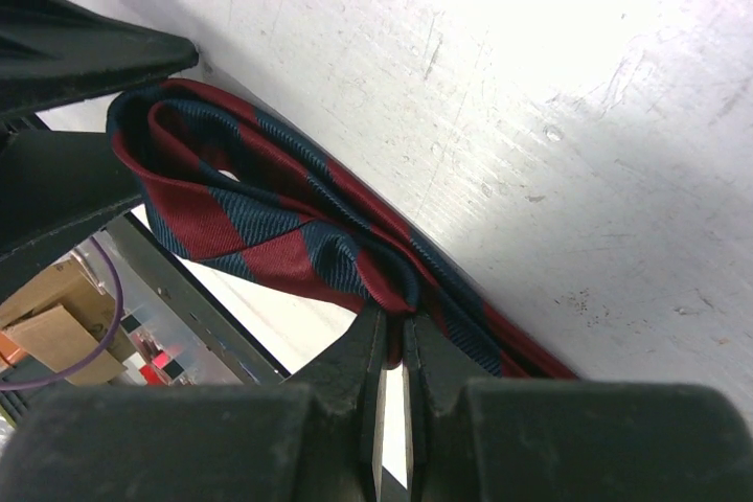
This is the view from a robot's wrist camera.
Estimate the distance from the camera to the fabric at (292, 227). Give it in centimetres.
=> Roughly 13.3 centimeters
Is the fabric on the gripper's line, within 2 centimeters? Write 1 for yes and 0 for no.
=> 0
